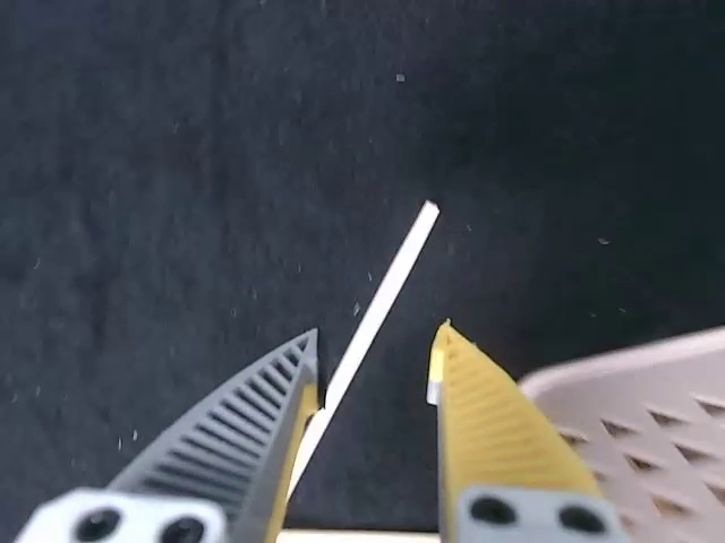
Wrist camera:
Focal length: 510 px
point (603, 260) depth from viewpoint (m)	0.180
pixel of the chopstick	(380, 296)
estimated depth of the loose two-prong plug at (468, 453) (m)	No loose two-prong plug visible
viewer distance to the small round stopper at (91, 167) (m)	Not in this picture
